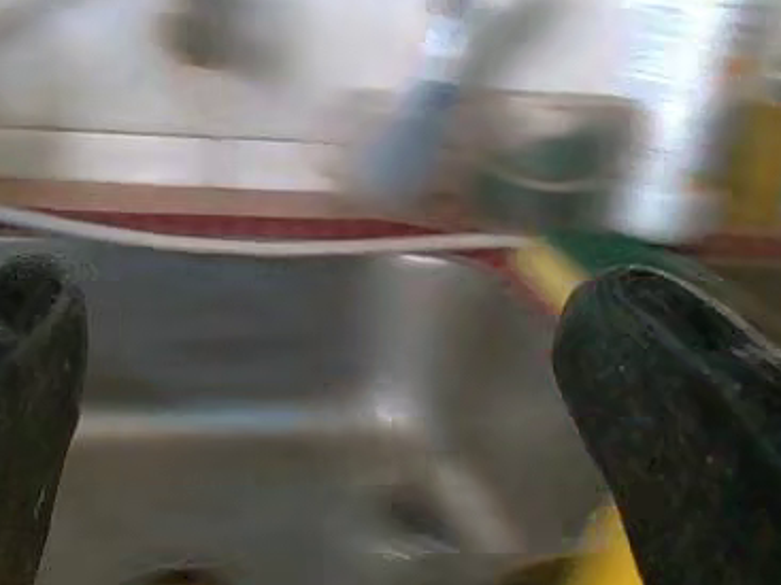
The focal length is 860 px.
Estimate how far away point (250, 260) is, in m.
0.557
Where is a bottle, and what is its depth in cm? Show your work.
Location: (703, 3)
Endpoints: (627, 54), (750, 79)
Size in the image = sqrt((750 - 627)**2 + (79 - 54)**2) = 126 px
Physical size ~ 8.6 cm
Distance = focal length * physical size / size in the image = 860 * 8.6 / 126 = 58.7 cm
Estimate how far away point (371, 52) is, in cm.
61.6
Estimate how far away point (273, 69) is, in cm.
61.0
